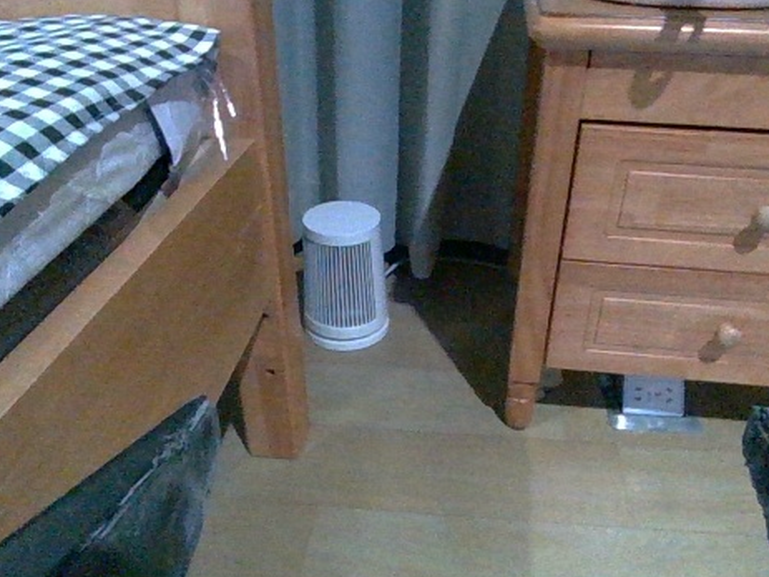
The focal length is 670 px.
Operator: does the plastic-wrapped mattress seen at (24, 255) fall within 40 cm of gripper tips
Reply YES or NO.
Robot: YES
